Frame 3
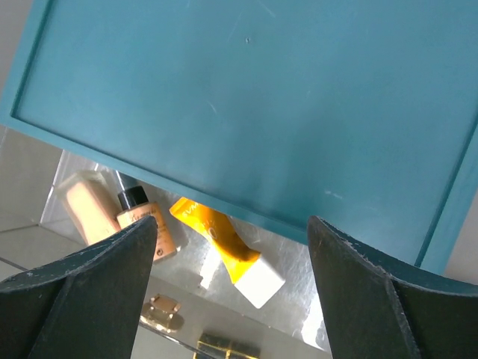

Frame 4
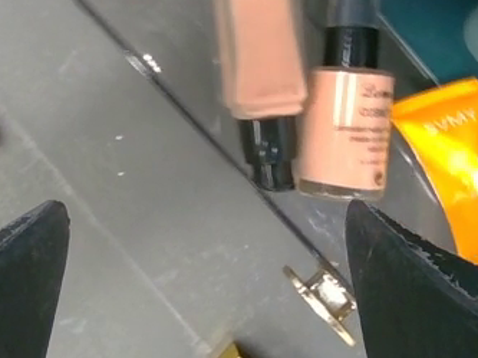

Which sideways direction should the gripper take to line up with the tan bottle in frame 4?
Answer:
Right.
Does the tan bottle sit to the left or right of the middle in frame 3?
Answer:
Left.
